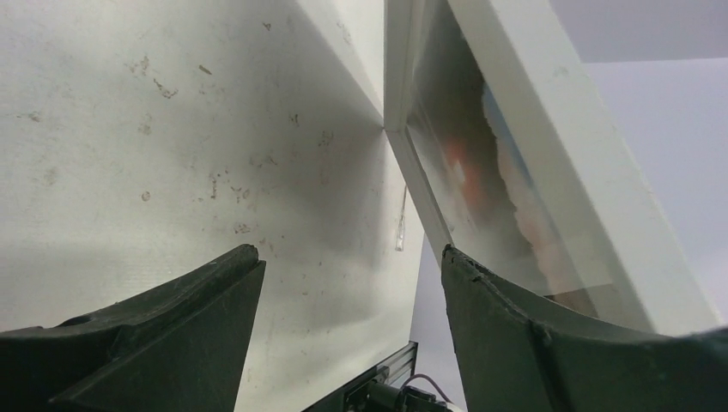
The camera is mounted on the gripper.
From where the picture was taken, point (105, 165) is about 232 mm away.
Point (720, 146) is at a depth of 742 mm.
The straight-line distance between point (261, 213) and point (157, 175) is 117 mm.
